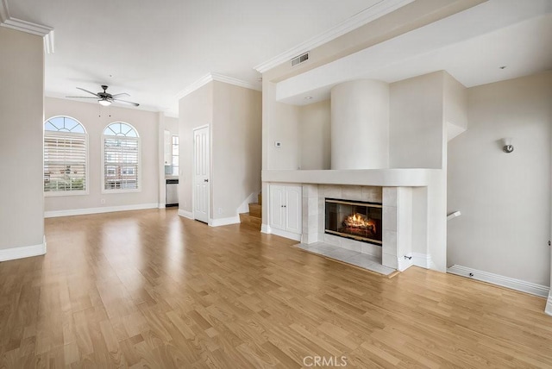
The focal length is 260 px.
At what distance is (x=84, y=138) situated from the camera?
7344mm

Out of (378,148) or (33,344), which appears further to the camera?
(378,148)

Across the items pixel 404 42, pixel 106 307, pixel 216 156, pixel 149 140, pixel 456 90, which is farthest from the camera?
pixel 149 140

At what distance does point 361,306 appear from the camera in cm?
228

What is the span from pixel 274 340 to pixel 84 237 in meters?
4.59

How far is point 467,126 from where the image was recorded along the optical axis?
411 cm

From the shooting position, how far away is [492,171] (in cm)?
392

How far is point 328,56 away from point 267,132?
1749mm

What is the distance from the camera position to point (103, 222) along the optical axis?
20.1 ft

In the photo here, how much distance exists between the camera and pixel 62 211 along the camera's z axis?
23.1ft

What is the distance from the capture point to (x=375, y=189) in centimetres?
355

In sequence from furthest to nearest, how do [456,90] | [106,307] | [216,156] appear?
[216,156], [456,90], [106,307]

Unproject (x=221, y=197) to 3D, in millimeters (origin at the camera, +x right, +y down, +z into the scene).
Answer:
(-1233, 282, 5801)

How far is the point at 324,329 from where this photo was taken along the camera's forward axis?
193cm

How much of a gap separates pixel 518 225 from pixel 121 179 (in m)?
9.39

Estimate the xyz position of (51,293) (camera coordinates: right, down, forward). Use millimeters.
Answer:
(-2203, 1070, 2525)

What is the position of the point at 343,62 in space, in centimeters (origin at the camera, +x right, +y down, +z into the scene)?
(100, -181, 381)

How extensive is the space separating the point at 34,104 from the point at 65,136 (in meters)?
4.09

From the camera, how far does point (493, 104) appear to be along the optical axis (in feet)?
12.7

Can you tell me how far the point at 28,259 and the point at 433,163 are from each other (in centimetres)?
573

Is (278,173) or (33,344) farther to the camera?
(278,173)

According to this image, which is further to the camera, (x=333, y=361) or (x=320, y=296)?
(x=320, y=296)

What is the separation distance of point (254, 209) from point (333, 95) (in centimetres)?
296
